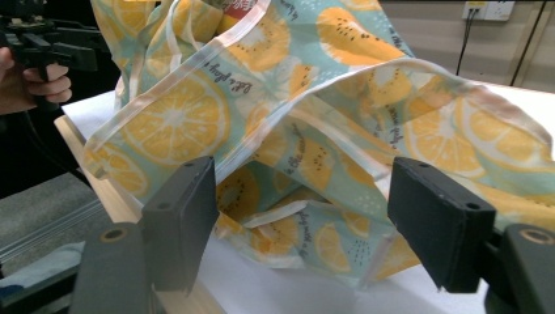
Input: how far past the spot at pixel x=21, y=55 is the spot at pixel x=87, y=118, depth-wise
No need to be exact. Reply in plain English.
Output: About 153 mm.
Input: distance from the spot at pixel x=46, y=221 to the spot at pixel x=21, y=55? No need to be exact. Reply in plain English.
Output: Close to 1287 mm.
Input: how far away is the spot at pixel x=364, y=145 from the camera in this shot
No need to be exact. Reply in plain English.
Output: Looks like 136 mm.
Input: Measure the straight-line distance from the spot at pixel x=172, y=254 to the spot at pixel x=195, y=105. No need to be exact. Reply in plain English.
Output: ~106 mm
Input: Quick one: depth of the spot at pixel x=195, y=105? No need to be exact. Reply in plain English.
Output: Depth: 161 mm.
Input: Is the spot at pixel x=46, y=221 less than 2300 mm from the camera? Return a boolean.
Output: true
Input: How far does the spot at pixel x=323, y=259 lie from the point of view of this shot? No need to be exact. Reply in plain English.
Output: 187 mm, roughly.
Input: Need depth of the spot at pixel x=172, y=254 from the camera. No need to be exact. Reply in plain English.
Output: Depth: 72 mm.
